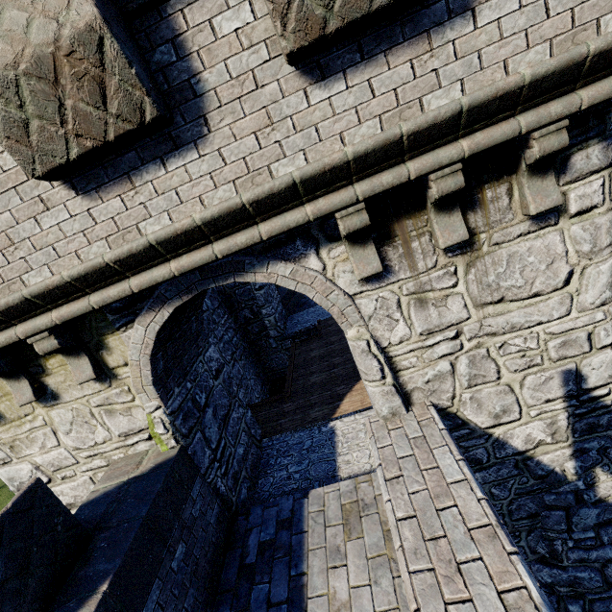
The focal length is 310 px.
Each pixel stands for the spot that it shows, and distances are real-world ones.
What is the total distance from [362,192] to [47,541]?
473 centimetres

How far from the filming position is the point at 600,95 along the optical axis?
109 inches

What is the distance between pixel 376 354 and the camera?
3.95 meters

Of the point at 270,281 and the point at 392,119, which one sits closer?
the point at 392,119

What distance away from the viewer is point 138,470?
4.36 meters

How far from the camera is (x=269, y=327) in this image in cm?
1249

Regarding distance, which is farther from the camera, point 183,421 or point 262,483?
point 262,483

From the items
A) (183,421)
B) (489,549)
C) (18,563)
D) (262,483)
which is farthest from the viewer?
(262,483)

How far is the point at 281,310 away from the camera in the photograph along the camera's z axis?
1381 cm

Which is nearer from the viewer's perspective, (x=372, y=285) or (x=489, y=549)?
(x=489, y=549)

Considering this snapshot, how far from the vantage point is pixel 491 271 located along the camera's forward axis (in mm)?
3741

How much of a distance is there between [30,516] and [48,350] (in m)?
1.78

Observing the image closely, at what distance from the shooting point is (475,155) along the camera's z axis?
3.00 metres

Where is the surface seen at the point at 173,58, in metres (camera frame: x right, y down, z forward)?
(-1.15, -2.16, 2.68)

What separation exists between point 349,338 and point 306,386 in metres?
5.02

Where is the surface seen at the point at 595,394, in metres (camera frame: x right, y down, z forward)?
(4.05, 1.24, 4.30)

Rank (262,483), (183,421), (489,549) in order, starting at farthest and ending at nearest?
(262,483) > (183,421) > (489,549)

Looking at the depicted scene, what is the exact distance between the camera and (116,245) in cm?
324

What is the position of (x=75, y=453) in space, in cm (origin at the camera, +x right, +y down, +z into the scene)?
(-362, 232, 483)

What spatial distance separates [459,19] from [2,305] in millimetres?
5287

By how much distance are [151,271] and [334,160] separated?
2289 mm

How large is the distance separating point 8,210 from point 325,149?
10.7ft

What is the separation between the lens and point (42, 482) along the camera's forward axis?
325 cm
